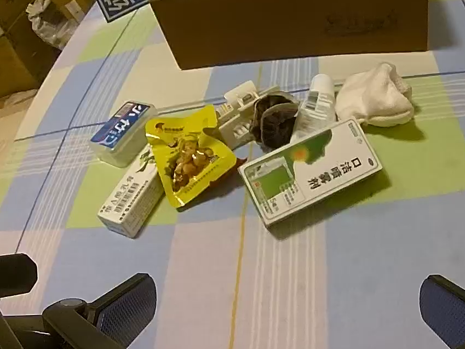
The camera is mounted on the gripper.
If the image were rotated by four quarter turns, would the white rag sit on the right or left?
Right
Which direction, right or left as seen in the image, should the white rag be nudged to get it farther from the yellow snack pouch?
Right
